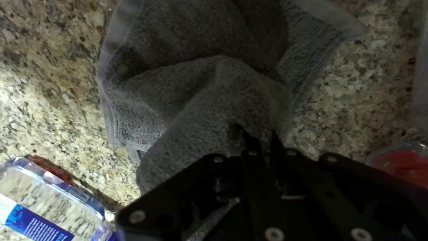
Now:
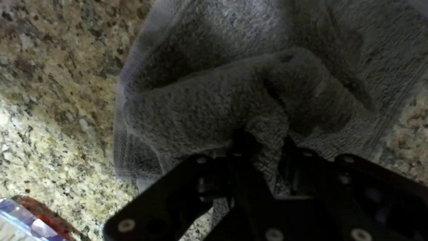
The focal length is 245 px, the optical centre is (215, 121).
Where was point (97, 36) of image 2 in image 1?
[62, 27]
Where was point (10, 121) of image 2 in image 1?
[10, 99]
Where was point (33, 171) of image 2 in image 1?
[35, 136]
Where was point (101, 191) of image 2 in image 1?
[89, 148]
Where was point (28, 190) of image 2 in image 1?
[35, 150]
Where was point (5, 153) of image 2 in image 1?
[12, 123]
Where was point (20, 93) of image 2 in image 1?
[13, 76]
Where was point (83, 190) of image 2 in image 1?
[75, 148]
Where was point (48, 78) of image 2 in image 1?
[32, 63]
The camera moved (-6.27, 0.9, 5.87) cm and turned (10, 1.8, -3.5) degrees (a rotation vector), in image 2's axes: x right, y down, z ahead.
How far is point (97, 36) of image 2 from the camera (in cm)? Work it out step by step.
Match in image 1: (62, 27)
Lens distortion: small
Without the rotation = (62, 27) rotated by (-10, -1.8, 3.5) degrees = (64, 63)
Shift in x = 64 − 97 = -33 px
Pixels from centre = 64 − 215 = -151 px
Depth = (focal length × move right − pixels from centre × move ahead) / shift = (245 × (-6.27) − (-151) × 5.87) / (-33) = (-1536.15 − (-886.37)) / (-33) = -649.78 / (-33) = 19.7 cm
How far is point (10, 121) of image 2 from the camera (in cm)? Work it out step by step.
Match in image 1: (10, 99)
Lens distortion: small
Without the rotation = (10, 99) rotated by (-10, -1.8, 3.5) degrees = (-2, 129)
Shift in x = -2 − 10 = -12 px
Pixels from centre = -2 − 215 = -217 px
Depth = (focal length × move right − pixels from centre × move ahead) / shift = (245 × (-6.27) − (-217) × 5.87) / (-12) = (-1536.15 − (-1273.79)) / (-12) = -262.36 / (-12) = 21.9 cm
